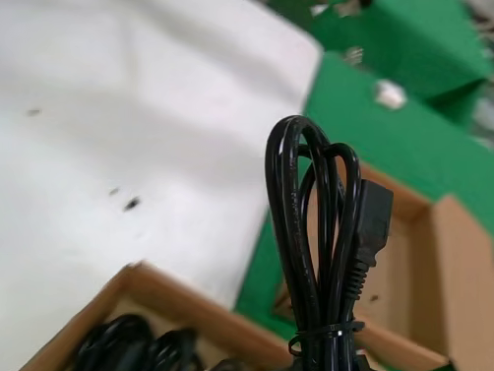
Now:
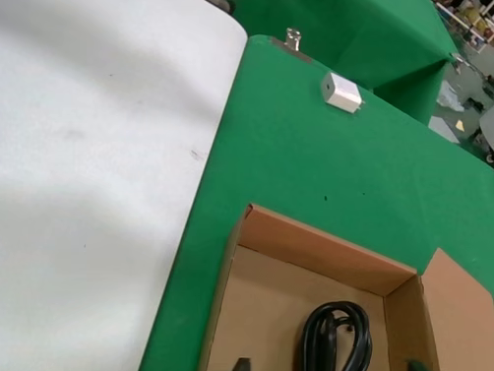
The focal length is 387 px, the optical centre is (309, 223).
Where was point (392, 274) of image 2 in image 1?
[414, 202]
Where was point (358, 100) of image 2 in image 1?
[400, 100]
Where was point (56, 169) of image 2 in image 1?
[216, 116]
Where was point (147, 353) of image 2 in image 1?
[266, 213]
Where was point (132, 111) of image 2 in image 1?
[252, 91]
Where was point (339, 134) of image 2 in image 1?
[385, 121]
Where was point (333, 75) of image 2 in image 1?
[381, 82]
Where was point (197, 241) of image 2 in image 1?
hidden
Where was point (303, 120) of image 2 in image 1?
[359, 109]
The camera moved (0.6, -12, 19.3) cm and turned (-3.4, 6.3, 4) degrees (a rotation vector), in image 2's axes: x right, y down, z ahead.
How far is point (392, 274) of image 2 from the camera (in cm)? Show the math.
Same point in image 1: (414, 202)
Lens distortion: small
Corrected for the turn = (414, 202) rotated by (3.4, -6.3, -4) degrees = (367, 174)
Parallax in y = 174 - 274 = -100 px
Pixels from centre = 174 - 223 = -49 px
Depth = (focal length × move down - pixels from centre × move ahead) / parallax = (387 × (-12) - (-49) × 19.3) / (-100) = (-4644 - (-945.7)) / (-100) = -3698.3 / (-100) = 37.0 cm
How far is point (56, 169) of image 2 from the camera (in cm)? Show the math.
Same point in image 1: (216, 116)
Lens distortion: small
Corrected for the turn = (216, 116) rotated by (3.4, -6.3, -4) degrees = (159, 95)
Parallax in x = 159 - 56 = 103 px
Pixels from centre = 159 - 309 = -150 px
Depth = (focal length × move right - pixels from centre × move ahead) / parallax = (387 × 0.6 - (-150) × 19.3) / 103 = (232.2 - (-2895)) / 103 = 3127.2 / 103 = 30.4 cm
